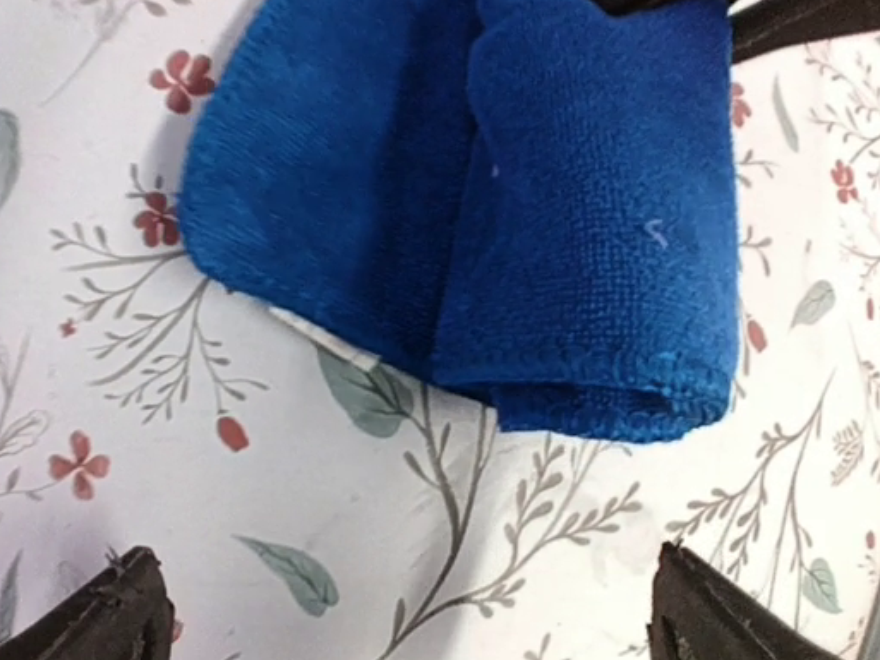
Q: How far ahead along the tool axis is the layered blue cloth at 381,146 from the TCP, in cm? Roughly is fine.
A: 7 centimetres
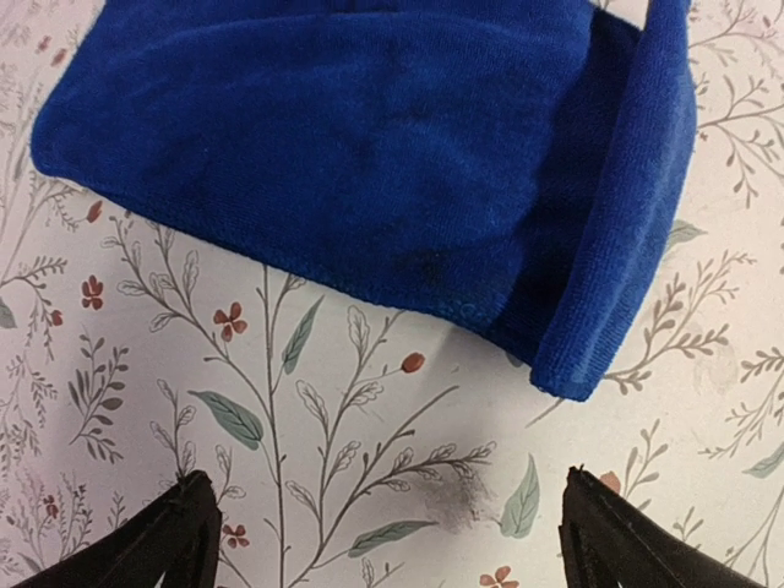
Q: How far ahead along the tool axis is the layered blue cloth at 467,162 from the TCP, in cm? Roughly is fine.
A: 7 centimetres
